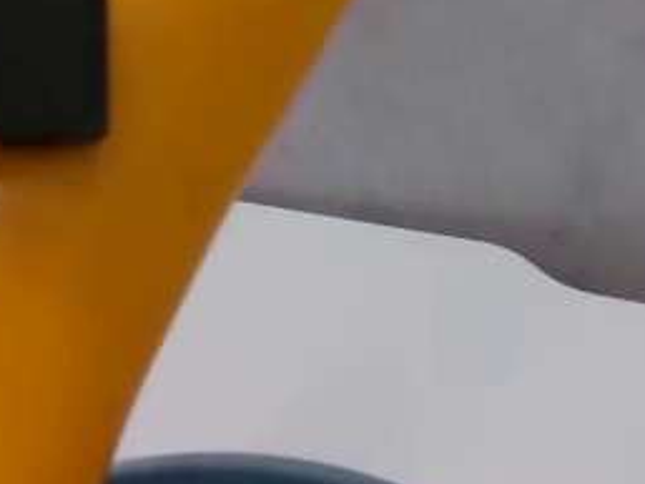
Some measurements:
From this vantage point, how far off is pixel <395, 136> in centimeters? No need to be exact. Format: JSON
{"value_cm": 67}
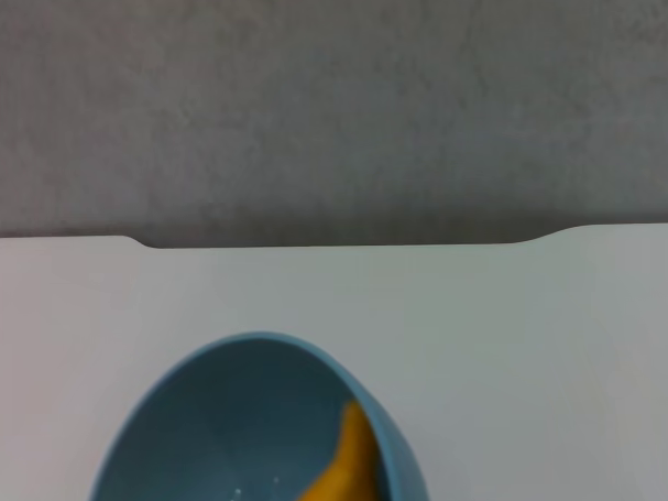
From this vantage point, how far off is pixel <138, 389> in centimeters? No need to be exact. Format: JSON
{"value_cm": 43}
